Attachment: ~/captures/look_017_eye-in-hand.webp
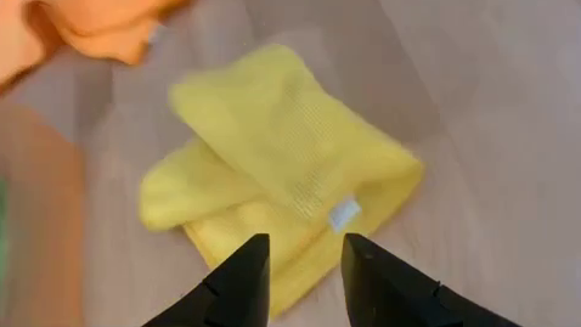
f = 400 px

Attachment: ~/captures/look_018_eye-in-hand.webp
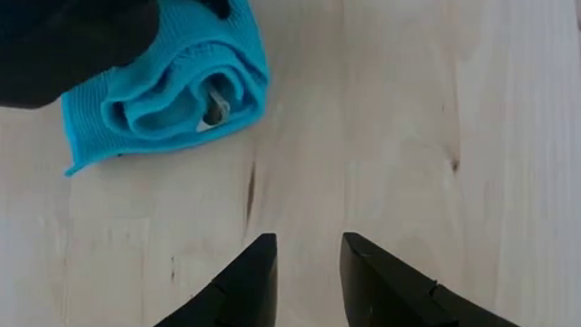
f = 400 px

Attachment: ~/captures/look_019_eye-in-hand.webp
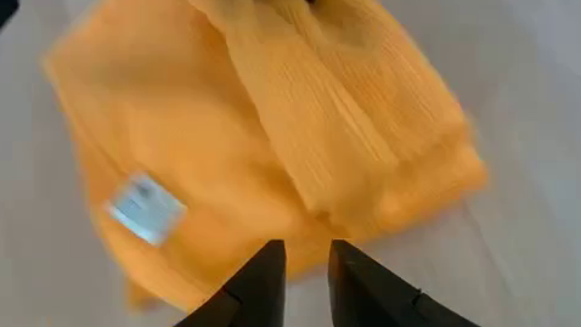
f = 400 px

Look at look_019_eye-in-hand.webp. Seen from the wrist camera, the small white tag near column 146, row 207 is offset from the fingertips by 5.8 centimetres left.
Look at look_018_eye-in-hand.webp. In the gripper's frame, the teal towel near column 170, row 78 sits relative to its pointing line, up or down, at 4.3 centimetres up.
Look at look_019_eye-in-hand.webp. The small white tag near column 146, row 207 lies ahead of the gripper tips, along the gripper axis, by 4.6 centimetres.
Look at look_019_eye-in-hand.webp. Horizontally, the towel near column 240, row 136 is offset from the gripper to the left.
